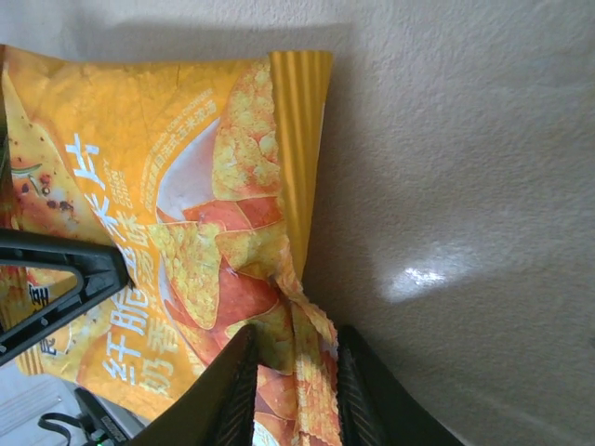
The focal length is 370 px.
What depth would a depth sensor at the camera report for the yellow-orange packet at pixel (186,186)?
Answer:
3.4 in.
Is the camera closer to the spot at pixel (97,352) than to the spot at pixel (266,371)? Return a boolean.
Answer:
false
Say the depth of the spot at pixel (112,410).
Answer:
Around 13.4 in.
Has the spot at pixel (561,402) got more than 1 in of space between it and the camera? Return a boolean.
Answer:
true
